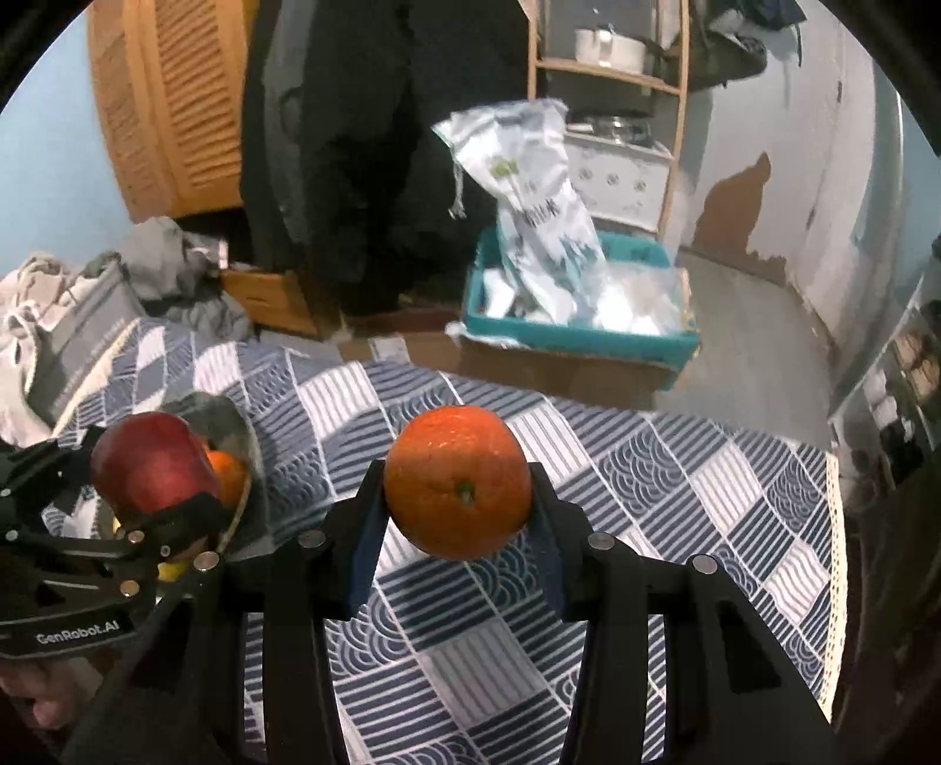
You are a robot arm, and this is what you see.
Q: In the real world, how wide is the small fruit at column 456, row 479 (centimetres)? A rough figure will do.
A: 4 centimeters
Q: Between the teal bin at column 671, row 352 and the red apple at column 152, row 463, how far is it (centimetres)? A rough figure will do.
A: 57 centimeters
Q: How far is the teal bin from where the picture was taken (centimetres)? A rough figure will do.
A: 46 centimeters
